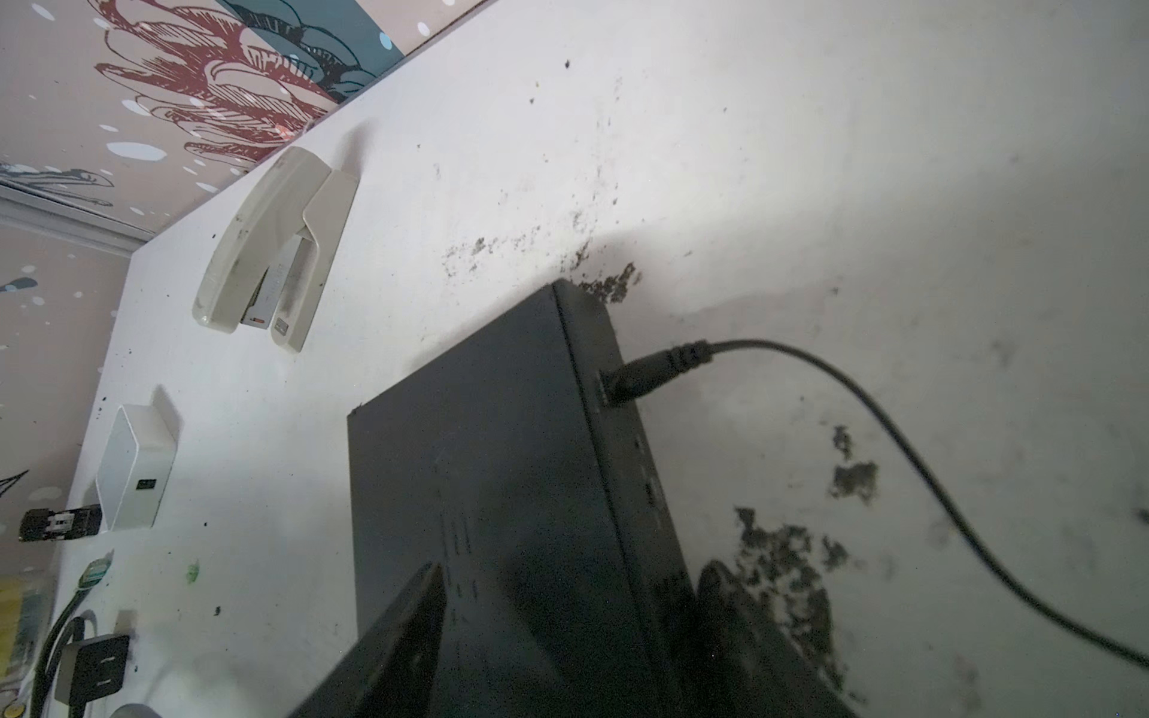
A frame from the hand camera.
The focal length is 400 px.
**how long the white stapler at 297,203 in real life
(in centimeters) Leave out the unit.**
9.3

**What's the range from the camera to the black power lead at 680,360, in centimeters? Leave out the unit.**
10.1

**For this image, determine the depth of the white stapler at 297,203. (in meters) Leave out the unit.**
0.215

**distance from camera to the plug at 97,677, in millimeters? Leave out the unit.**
288

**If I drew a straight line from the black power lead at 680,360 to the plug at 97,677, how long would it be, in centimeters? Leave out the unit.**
46.6

